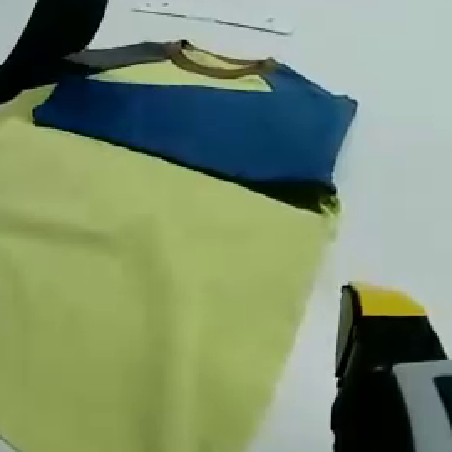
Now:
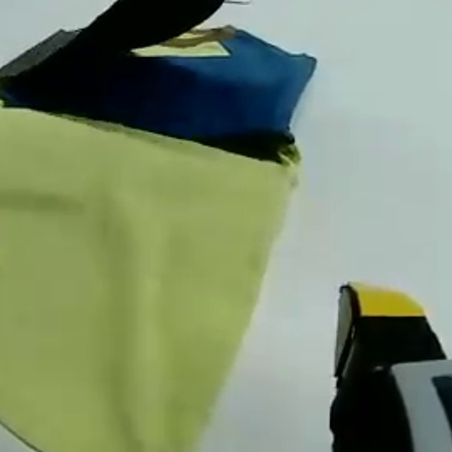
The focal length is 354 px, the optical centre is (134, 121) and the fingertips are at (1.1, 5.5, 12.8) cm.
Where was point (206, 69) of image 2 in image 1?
[246, 104]
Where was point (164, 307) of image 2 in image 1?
[199, 353]
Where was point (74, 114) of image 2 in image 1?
[109, 141]
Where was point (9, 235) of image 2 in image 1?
[38, 262]
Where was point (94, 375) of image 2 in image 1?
[124, 419]
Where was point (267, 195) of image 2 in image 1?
[305, 245]
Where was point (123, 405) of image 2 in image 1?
[153, 447]
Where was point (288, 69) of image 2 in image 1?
[330, 112]
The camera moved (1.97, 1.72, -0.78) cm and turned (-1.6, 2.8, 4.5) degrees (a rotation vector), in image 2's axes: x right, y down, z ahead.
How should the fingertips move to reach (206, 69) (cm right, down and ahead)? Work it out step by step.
Match in image 1: (246, 104)
Lens distortion: too large to triangulate
Depth by eye ≈ 34.6 cm
Right of the camera ≈ 7.2 cm
Down from the camera ≈ -5.2 cm
From the fingertips = (right, down, depth) - fingertips = (7.2, -5.2, 34.6) - (1.1, 5.5, 12.8) = (6.1, -10.7, 21.8) cm
Between the fingers? no
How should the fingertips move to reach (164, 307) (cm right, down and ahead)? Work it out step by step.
Match in image 1: (199, 353)
Lens distortion: too large to triangulate
Depth by eye ≈ 17.0 cm
Right of the camera ≈ 1.6 cm
Down from the camera ≈ 9.9 cm
From the fingertips = (right, down, depth) - fingertips = (1.6, 9.9, 17.0) - (1.1, 5.5, 12.8) = (0.5, 4.4, 4.2) cm
Between the fingers? no
